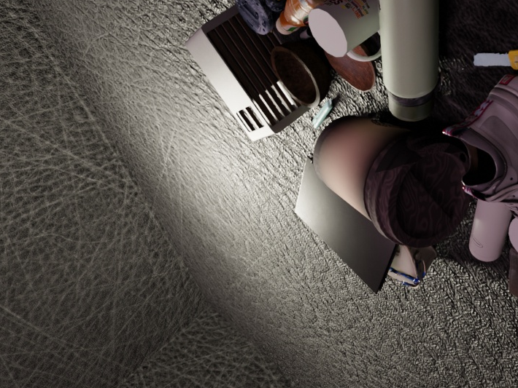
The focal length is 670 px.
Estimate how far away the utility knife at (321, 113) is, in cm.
123.7
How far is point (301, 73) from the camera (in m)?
1.111
